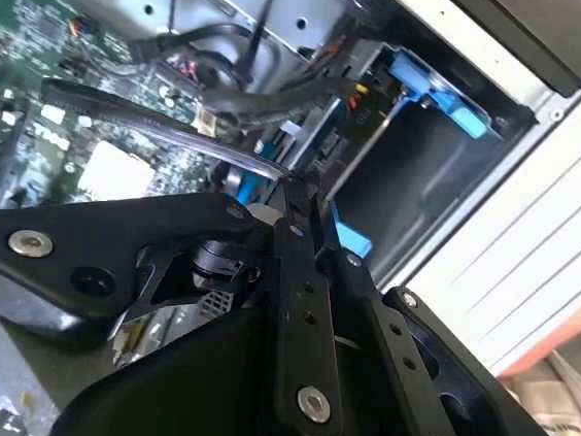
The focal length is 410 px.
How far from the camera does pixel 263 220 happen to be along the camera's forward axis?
0.394ft

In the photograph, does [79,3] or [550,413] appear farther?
[550,413]

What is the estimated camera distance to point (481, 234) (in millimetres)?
377

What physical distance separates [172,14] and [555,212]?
357 mm

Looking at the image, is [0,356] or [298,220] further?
[298,220]

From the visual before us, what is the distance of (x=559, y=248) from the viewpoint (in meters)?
0.386

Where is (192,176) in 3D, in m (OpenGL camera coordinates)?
(-0.078, 0.032, -0.321)

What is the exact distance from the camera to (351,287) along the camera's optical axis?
0.351 feet

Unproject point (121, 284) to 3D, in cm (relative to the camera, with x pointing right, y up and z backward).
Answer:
(-3.0, -1.2, -7.0)

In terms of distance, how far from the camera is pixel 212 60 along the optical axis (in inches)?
10.91

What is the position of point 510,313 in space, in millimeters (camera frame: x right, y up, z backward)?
(228, -99, -419)

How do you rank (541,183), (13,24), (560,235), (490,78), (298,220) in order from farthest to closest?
(560,235)
(541,183)
(13,24)
(490,78)
(298,220)

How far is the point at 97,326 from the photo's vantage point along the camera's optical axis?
6.4 centimetres

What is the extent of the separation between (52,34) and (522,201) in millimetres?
396

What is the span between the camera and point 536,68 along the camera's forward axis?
149mm

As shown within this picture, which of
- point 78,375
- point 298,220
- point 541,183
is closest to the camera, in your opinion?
point 78,375

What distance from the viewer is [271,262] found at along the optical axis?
0.100 metres

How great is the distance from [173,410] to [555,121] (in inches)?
6.66

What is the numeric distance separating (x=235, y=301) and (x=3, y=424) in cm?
32.1

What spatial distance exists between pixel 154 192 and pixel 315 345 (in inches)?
10.93

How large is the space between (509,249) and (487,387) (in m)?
0.337

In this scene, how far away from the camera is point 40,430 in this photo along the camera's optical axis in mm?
60
